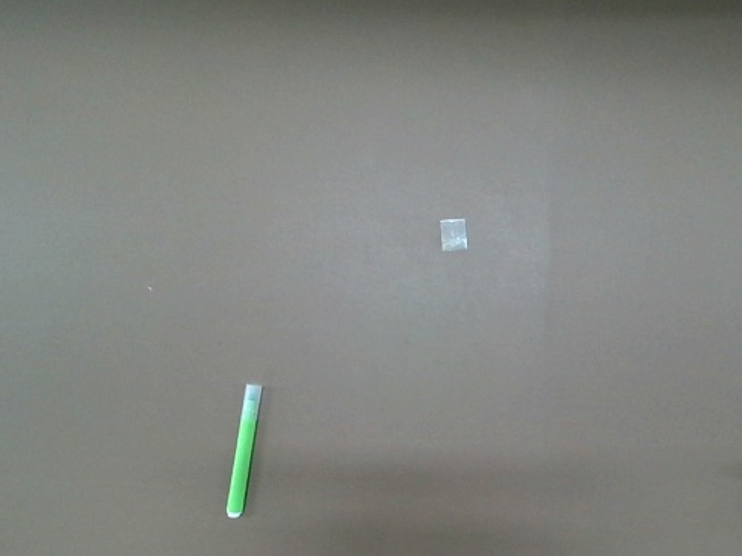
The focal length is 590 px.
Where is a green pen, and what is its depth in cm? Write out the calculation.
Pixel: (253, 392)
Endpoints: (234, 518), (254, 385)
Apparent size = sqrt((254 - 234)^2 + (518 - 385)^2) = 134 px
Real size ≈ 13.2 cm
Depth = focal length * real size / apparent size = 590 * 13.2 / 134 = 58.1 cm
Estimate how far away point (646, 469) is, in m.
0.56
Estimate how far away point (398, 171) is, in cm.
56.6
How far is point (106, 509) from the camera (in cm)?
58.2
